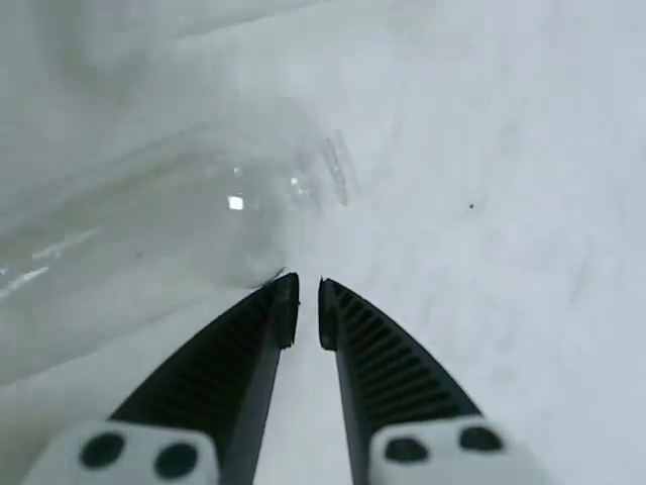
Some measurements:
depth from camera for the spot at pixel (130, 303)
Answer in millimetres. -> 146 millimetres.
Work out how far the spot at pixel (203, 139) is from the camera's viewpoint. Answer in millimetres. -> 136 millimetres.
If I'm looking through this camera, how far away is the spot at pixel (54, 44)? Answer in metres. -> 0.128 metres.
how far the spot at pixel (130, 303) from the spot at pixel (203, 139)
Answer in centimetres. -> 5.7 centimetres.
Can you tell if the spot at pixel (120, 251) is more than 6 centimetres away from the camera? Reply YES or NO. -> YES.
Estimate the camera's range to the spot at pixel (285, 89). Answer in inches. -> 5.2 inches.
